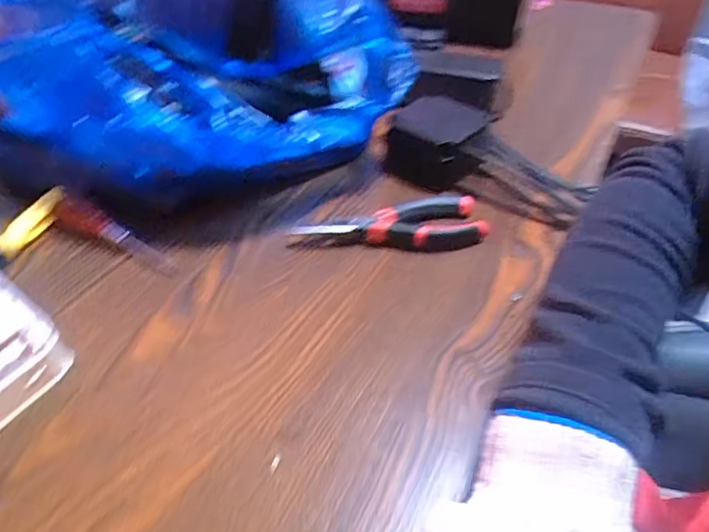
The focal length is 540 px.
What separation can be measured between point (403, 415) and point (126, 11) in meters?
0.387

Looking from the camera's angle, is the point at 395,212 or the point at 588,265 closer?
the point at 588,265

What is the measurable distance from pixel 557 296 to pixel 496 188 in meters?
0.224

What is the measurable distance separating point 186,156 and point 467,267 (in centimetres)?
24.4

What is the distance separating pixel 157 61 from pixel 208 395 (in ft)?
0.895

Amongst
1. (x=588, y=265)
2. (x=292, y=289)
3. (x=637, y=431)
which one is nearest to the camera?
(x=637, y=431)

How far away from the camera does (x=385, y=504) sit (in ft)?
0.971

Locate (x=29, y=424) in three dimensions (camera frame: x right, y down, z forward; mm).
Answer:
(-198, 97, 329)

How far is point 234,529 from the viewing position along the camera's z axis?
0.284m

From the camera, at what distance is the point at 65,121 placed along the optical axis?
446 millimetres

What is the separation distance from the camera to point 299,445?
12.68 inches

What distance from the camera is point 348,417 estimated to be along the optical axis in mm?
337

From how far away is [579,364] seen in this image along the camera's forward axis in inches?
9.37

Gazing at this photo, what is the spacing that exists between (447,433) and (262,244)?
0.705ft

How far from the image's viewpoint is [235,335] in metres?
0.386

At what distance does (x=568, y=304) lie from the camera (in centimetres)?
26.4

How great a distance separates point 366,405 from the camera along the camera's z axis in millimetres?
341

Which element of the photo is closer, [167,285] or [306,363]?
[306,363]

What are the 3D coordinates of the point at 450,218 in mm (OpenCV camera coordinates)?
(82, -41, 464)

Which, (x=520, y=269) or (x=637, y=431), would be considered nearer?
(x=637, y=431)

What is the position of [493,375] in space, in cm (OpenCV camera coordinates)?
(9.1, 7.2, 35.4)

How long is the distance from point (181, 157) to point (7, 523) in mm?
276

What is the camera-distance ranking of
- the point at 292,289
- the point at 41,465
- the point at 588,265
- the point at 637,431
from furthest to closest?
the point at 292,289, the point at 41,465, the point at 588,265, the point at 637,431
